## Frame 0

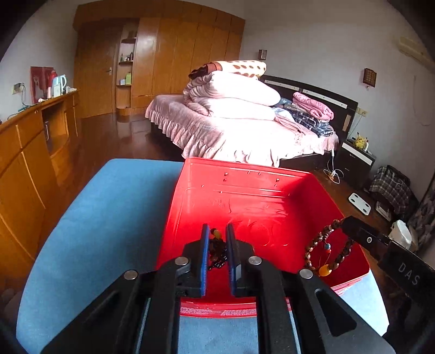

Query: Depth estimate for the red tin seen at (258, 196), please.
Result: approx. 32.3 cm
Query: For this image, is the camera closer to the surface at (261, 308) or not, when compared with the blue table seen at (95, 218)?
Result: yes
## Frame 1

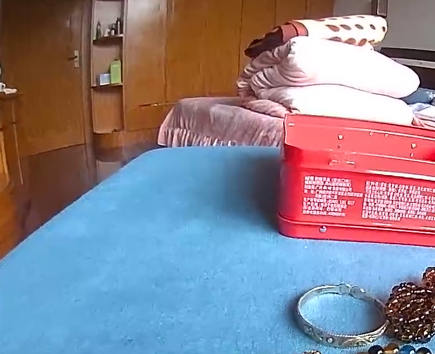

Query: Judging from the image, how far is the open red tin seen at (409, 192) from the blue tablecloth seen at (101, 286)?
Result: approx. 21.7 cm
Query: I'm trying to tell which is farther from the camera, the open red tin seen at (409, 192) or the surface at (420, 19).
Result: the surface at (420, 19)
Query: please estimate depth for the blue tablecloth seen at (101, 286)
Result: approx. 20.6 cm
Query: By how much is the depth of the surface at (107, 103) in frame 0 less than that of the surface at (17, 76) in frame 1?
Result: 70.0 cm
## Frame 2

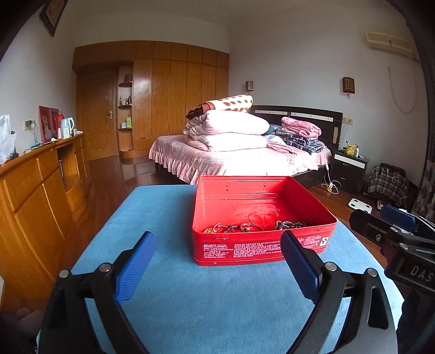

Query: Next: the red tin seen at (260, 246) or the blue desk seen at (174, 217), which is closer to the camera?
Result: the red tin
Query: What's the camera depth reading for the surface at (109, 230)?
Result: approx. 29.7 cm
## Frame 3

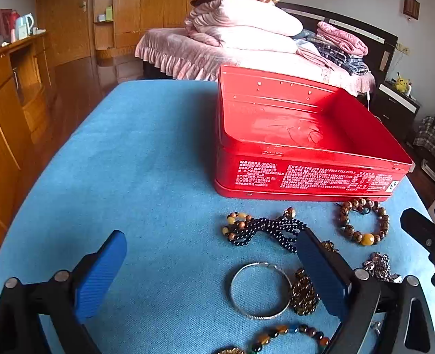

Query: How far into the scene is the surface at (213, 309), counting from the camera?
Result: approx. 12.9 cm
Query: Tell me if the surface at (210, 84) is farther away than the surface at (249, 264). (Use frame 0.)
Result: yes
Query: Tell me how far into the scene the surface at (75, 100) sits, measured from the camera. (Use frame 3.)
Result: approx. 148.5 cm
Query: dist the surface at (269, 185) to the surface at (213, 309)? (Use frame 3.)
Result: approx. 11.9 cm
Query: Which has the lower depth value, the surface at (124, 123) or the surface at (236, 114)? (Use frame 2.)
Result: the surface at (236, 114)
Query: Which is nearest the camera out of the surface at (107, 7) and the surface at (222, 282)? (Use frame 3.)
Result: the surface at (222, 282)
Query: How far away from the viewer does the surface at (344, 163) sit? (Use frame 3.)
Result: approx. 17.3 cm
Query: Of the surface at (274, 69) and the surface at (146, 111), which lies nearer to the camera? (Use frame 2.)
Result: the surface at (274, 69)
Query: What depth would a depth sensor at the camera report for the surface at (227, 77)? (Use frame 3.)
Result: approx. 33.0 cm
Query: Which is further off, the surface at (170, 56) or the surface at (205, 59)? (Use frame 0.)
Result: the surface at (205, 59)
